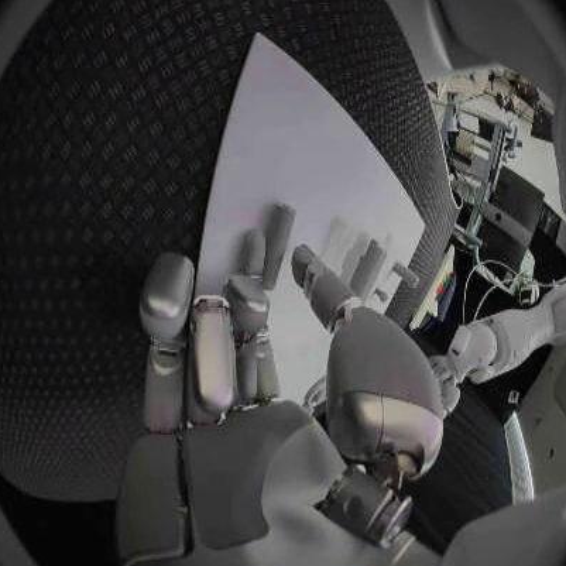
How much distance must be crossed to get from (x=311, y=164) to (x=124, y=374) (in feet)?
0.63

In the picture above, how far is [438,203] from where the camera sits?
0.33 m

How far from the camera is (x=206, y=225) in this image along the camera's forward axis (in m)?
0.10

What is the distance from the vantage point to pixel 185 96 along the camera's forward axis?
71 millimetres

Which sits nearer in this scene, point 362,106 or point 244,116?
point 244,116

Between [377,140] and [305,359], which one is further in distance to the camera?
[305,359]

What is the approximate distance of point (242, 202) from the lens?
0.361ft

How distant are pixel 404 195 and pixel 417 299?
49.5 centimetres

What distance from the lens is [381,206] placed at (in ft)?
0.63

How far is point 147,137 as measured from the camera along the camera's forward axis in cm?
7.0

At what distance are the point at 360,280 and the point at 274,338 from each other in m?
0.10

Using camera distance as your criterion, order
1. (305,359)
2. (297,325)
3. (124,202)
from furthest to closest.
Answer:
(305,359) > (297,325) > (124,202)

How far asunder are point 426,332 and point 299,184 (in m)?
2.42

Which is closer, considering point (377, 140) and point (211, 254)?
point (211, 254)

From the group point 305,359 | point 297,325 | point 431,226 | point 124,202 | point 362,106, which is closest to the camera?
point 124,202

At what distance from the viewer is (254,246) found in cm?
12.2

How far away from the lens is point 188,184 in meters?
0.09

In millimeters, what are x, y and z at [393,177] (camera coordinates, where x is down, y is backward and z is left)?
(-97, -181, -124)

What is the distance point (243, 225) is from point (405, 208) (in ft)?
0.77

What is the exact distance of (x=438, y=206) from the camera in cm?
33.2

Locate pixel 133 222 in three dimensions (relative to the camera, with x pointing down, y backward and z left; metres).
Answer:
(-0.028, -0.083, 0.082)

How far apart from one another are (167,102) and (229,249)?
0.08 meters

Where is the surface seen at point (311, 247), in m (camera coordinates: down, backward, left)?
(-0.024, -0.158, -0.024)
